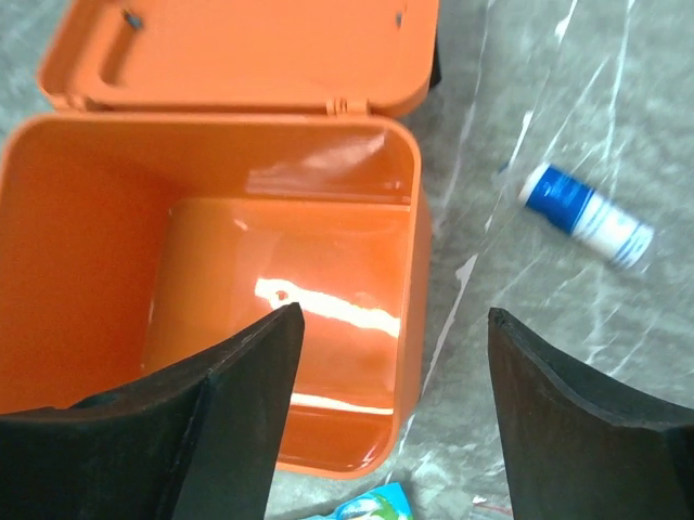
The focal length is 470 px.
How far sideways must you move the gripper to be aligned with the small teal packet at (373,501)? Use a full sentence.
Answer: Seen from the wrist camera, the small teal packet at (373,501) is offset from the fingertips by 1.7 cm to the left.
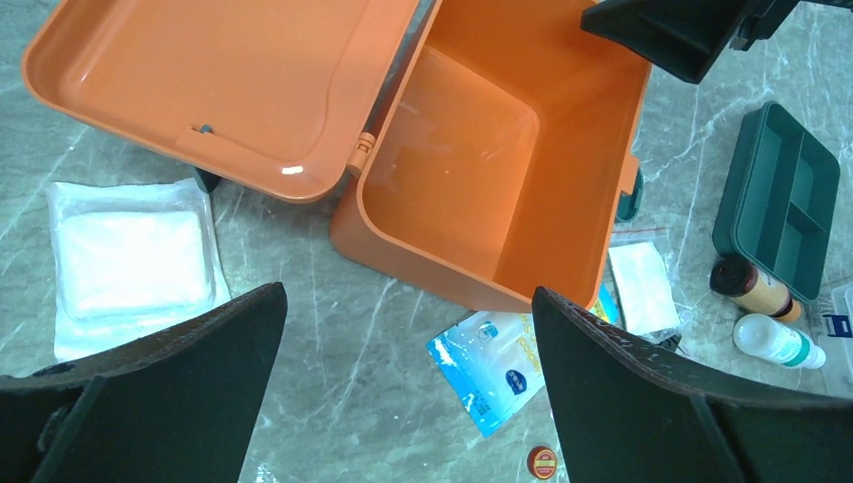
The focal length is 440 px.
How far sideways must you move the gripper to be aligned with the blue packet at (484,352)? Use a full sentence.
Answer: Seen from the wrist camera, the blue packet at (484,352) is offset from the fingertips by 5.4 cm to the right.
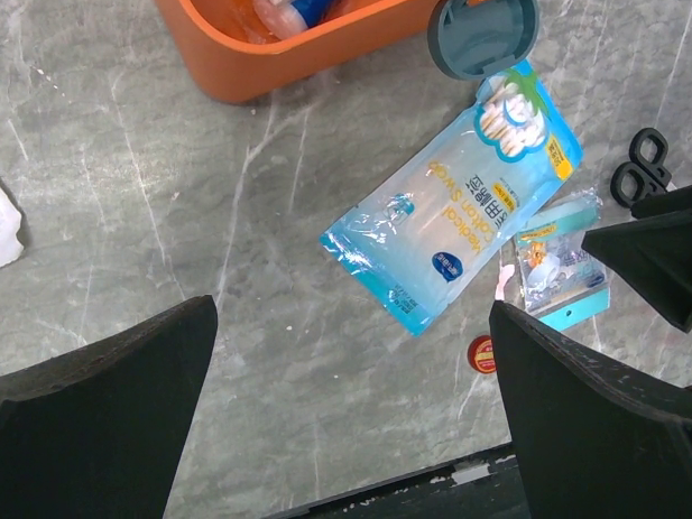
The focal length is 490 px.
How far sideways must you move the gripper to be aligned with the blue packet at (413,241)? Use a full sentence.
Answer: Seen from the wrist camera, the blue packet at (413,241) is offset from the fingertips by 3.1 cm to the right.
